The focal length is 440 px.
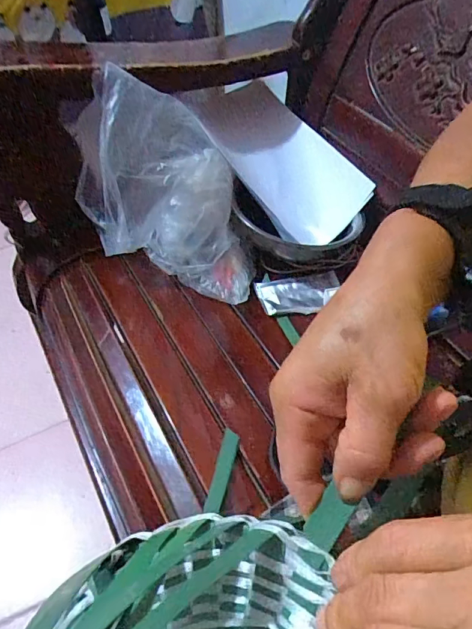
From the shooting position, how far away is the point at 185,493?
0.453 meters

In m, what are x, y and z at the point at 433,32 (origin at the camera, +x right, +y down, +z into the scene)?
(0.241, -0.344, 0.540)

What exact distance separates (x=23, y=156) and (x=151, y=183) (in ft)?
0.592

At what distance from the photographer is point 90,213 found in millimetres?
634

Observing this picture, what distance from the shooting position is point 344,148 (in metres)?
0.677

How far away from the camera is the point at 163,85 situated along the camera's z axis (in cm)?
64.4

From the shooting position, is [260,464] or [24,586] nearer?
[260,464]

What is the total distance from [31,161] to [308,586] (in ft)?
1.970

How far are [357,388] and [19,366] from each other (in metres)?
0.917

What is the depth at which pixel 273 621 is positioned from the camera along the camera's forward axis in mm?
212

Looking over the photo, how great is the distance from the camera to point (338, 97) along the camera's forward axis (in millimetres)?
656

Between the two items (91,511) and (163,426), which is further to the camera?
(91,511)

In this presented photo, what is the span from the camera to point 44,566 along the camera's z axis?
740 millimetres

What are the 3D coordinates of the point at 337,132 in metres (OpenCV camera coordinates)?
(0.156, -0.281, 0.685)

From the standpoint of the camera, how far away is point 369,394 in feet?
0.649

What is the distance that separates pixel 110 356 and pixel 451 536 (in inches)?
18.43

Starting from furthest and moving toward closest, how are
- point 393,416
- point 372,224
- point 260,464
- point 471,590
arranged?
1. point 372,224
2. point 260,464
3. point 393,416
4. point 471,590

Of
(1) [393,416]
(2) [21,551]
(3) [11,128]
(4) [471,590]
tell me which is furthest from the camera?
(2) [21,551]

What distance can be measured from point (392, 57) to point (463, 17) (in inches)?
3.40

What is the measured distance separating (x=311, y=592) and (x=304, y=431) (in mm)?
75

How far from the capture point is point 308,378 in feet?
0.690

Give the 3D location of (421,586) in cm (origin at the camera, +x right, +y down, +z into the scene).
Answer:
(6.5, 9.5, 15.6)
